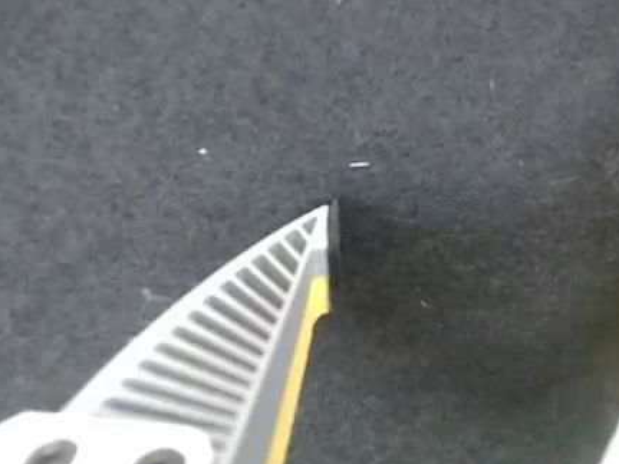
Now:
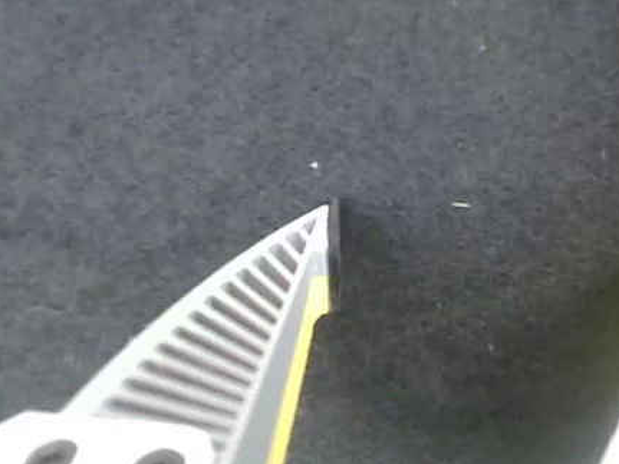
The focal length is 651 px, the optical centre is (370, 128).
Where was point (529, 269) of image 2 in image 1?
[444, 217]
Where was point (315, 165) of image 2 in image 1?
[204, 152]
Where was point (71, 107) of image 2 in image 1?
out of view
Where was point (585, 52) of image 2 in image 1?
out of view
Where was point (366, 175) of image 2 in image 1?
[257, 152]
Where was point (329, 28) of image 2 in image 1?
[180, 11]
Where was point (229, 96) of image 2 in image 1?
[101, 99]
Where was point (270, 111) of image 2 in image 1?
[145, 106]
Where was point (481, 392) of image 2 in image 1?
[428, 349]
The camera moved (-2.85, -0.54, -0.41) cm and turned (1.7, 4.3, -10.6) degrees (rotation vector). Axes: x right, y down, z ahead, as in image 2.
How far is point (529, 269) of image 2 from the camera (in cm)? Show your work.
In image 1: (444, 217)
Lens distortion: small
With the camera's turn undone = (444, 217) rotated by (-1.7, -4.3, 10.6) degrees = (376, 244)
Disparity in x = 376 - 529 = -153 px
Pixels from centre = 376 - 370 = 6 px
Depth = (focal length * move right - pixels from centre * move ahead) / disparity = (651 * (-2.85) - 6 * (-0.41)) / (-153) = (-1855.35 - (-2.46)) / (-153) = -1852.89 / (-153) = 12.1 cm
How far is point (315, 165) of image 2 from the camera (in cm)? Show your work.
In image 1: (204, 152)
Lens distortion: small
With the camera's turn undone = (204, 152) rotated by (-1.7, -4.3, 10.6) degrees = (148, 136)
Disparity in x = 148 - 315 = -167 px
Pixels from centre = 148 - 370 = -222 px
Depth = (focal length * move right - pixels from centre * move ahead) / disparity = (651 * (-2.85) - (-222) * (-0.41)) / (-167) = (-1855.35 - 91.02) / (-167) = -1946.37 / (-167) = 11.7 cm
